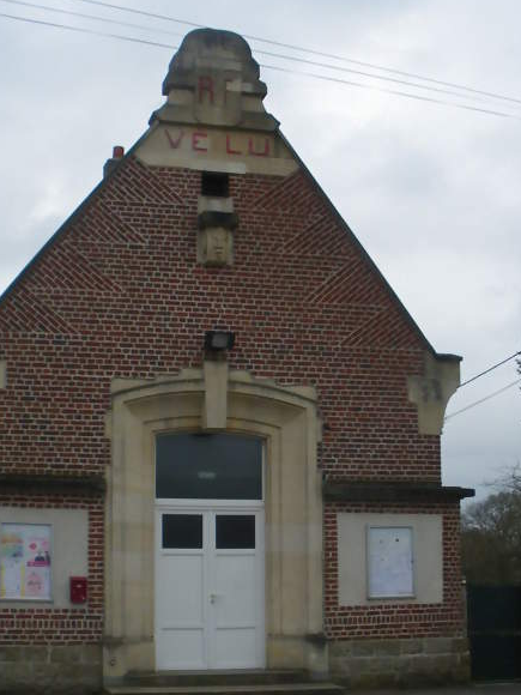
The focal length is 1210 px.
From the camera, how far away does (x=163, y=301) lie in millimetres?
16863

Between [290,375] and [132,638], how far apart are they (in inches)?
167

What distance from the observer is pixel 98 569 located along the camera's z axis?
15.9m

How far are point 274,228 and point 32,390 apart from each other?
422 centimetres

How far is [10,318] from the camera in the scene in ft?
53.2

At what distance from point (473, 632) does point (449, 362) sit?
399cm

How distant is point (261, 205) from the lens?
1756cm

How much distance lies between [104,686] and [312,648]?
2868 mm

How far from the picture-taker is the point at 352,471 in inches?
677

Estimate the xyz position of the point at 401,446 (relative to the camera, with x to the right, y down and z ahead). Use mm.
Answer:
(2048, 1431, 17562)

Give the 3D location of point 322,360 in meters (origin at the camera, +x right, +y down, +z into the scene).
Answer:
(0.89, 0.18, 17.39)

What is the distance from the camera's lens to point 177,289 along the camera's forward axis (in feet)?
55.7

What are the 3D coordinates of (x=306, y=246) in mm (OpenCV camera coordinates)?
(658, -1464, 17686)

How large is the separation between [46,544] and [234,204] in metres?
5.47

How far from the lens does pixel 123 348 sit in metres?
16.6

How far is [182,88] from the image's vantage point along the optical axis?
17.4 metres

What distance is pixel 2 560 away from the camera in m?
15.5

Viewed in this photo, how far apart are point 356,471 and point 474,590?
266 cm
